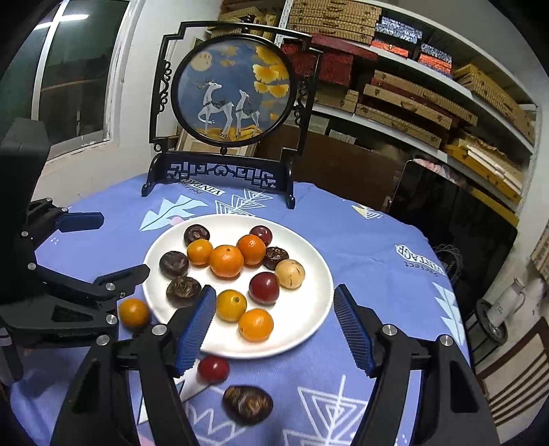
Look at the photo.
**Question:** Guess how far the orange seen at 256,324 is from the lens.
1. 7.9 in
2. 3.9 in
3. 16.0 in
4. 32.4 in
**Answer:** 1.

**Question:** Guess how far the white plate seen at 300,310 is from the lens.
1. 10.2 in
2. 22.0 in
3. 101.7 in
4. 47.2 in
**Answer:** 1.

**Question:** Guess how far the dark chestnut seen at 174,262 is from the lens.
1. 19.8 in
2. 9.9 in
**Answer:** 2.

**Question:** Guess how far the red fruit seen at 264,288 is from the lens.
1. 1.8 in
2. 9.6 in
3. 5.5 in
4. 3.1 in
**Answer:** 2.

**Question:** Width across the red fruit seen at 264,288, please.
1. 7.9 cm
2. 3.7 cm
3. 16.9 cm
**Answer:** 2.

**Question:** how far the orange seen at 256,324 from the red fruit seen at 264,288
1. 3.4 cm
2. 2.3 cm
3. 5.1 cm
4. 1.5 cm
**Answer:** 3.

